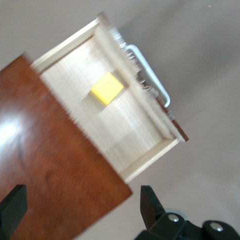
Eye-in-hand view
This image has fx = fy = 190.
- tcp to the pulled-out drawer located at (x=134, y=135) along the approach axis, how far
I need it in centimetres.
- About 43.1 cm.
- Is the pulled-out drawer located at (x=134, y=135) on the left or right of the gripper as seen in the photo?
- I'm going with right.
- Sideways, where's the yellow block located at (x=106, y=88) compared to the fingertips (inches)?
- For the yellow block located at (x=106, y=88): 1.5 in right.
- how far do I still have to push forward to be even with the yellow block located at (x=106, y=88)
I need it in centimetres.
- That'd be 35.6 cm.
